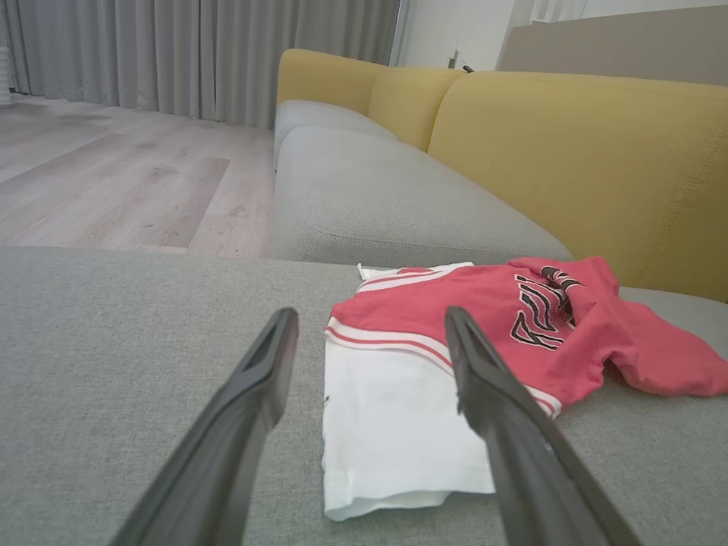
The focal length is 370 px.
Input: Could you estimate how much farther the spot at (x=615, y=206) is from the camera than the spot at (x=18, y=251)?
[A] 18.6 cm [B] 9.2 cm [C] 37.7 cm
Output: [C] 37.7 cm
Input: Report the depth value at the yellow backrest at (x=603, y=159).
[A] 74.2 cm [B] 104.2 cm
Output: [A] 74.2 cm
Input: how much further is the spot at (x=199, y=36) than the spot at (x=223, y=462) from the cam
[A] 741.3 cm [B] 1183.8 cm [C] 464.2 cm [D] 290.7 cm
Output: [D] 290.7 cm
